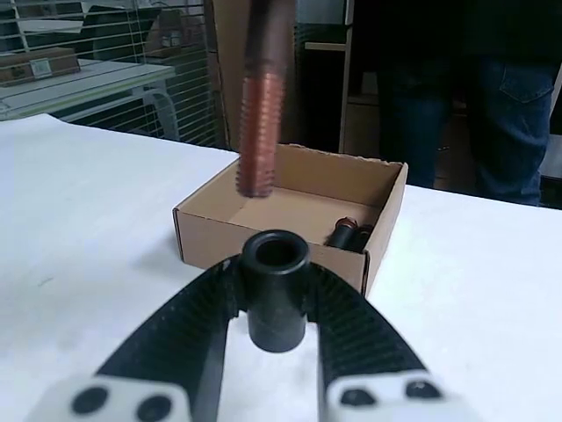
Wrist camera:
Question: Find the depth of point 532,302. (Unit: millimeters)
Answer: 281

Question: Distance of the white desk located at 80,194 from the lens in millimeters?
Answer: 419

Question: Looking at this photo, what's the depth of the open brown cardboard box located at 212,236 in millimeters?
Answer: 303

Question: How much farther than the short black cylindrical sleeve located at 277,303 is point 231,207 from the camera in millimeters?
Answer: 258

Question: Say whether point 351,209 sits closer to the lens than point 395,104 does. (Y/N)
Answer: Y.

